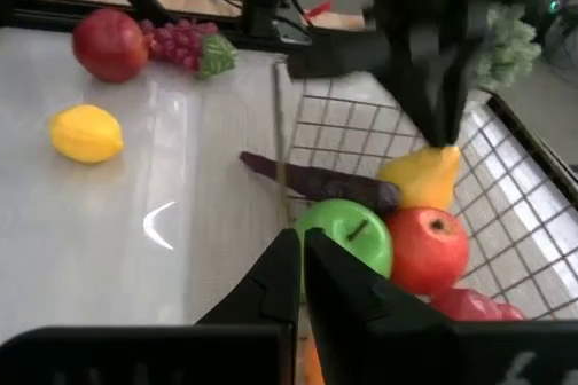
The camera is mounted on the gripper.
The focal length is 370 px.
Prompt: If the red apple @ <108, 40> were in the middle of the frame, which direction, right or left, would the camera turn to put the yellow pear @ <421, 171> there instead?
Response: right

Prompt: Suppose the lens is sharp at the distance of the green fruit @ <337, 215>. Is the red apple blurry from being in front of the focus or behind the focus?
Response: behind the focus

Prompt: To push the yellow pear toward the red apple, which side of the yellow pear does my hand go on, left or right, from the camera's view?
Response: right

Prompt: If the photo were rotated 90 degrees clockwise, which would be further right: the red apple or the green fruit @ <337, 215>?
Response: the red apple

